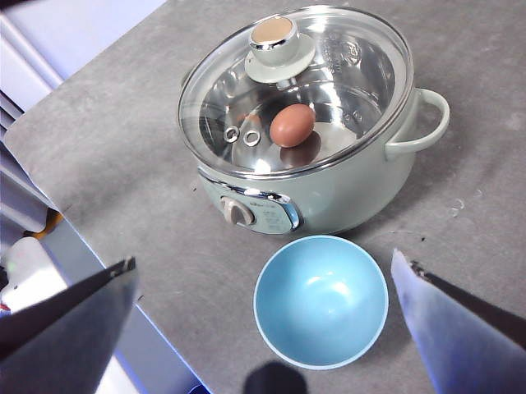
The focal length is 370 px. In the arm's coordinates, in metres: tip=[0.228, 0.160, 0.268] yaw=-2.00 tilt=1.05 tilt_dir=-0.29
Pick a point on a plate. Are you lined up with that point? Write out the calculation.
Plate: at (320, 300)
Spot straight below the gripper: below the image
Gap right in the image ≈ -0.001 m
Gap up in the image ≈ 0.084 m
Image right, in the arm's axes = (cos(yaw), sin(yaw)) = (cos(-2.00), sin(-2.00)) = (-0.416, -0.909)
Image up, in the arm's axes = (-sin(yaw), cos(yaw)) = (0.909, -0.416)
Move = gap right * image right + gap up * image up = -0.001 * (-0.416, -0.909) + 0.084 * (0.909, -0.416) = (0.077, -0.034) m
Goal = tip + move = (0.228, 0.160) + (0.077, -0.034) = (0.305, 0.126) m
Distance to move = sqrt(0.077^2 + (-0.034)^2) = 0.084 m
Lined up (within 0.02 m)? 0.084 >= 0.02, so no
